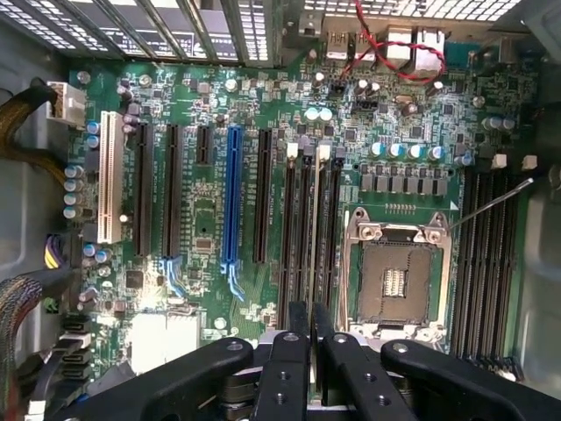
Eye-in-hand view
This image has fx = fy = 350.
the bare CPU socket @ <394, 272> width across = 5cm
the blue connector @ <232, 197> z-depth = 23cm
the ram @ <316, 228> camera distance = 24cm
